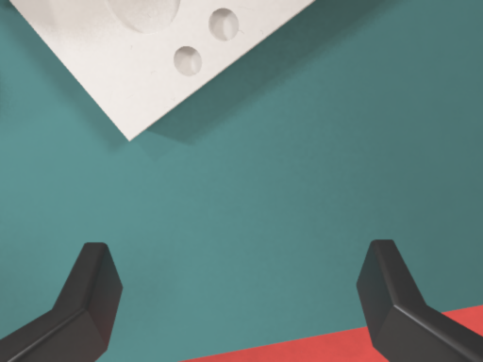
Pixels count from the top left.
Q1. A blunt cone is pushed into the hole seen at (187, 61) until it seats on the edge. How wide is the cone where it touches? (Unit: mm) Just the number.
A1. 13

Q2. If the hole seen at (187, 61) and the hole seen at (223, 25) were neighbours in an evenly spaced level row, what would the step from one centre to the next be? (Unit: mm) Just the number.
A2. 22

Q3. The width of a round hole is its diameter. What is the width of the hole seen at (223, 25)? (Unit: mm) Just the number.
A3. 13

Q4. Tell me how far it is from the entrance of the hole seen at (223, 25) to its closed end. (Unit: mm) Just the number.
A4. 4

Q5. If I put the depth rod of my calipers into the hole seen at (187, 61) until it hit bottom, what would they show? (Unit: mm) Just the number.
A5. 4

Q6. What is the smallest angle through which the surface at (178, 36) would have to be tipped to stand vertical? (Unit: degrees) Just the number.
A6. 90

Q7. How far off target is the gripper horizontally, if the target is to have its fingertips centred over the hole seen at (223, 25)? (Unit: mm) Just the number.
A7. 56

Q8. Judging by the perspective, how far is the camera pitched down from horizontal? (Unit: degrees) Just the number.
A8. 61

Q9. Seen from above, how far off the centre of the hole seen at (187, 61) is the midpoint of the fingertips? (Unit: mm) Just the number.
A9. 53

